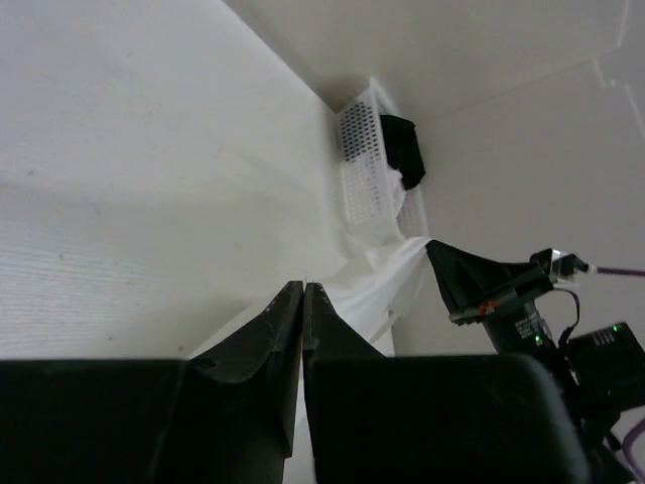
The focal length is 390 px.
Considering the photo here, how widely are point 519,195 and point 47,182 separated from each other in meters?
0.820

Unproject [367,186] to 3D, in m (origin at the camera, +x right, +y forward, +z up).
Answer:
(0.099, 0.747, 0.117)

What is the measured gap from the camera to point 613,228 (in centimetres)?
71.7

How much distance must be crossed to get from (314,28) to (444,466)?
2.424ft

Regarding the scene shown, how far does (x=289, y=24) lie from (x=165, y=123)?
35.4cm

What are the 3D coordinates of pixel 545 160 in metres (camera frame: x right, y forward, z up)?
(0.475, 0.802, 0.179)

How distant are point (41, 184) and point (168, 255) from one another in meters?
0.121

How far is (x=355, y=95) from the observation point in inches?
32.35

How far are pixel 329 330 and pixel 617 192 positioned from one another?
854 millimetres

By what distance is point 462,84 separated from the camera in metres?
0.833

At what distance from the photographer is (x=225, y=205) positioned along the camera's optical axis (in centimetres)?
46.8

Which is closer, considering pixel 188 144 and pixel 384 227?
pixel 188 144

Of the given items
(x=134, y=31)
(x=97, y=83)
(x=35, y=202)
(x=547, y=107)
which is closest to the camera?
(x=35, y=202)

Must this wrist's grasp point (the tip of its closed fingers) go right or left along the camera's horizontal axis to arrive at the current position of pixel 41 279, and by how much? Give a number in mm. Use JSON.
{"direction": "left", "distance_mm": 190}

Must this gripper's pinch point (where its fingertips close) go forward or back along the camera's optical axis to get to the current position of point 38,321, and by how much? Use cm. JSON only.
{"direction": "forward", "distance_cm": 12.0}

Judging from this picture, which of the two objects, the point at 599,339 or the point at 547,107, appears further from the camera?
the point at 547,107

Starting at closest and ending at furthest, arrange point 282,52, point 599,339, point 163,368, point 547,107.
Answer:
point 163,368, point 599,339, point 282,52, point 547,107

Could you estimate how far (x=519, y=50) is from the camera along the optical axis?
2.458ft

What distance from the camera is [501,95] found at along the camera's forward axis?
87.4cm

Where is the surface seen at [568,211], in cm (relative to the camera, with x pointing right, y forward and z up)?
(49.7, 76.1, 7.1)

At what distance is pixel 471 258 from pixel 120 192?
0.352 metres

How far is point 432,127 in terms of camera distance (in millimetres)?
950

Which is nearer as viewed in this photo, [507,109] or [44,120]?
[44,120]

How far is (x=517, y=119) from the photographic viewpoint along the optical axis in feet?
2.775

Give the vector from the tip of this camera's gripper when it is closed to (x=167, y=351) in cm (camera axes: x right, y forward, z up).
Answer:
(-12.8, 20.4, -7.7)

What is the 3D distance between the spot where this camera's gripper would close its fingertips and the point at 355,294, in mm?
153

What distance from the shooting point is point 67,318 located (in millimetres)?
286
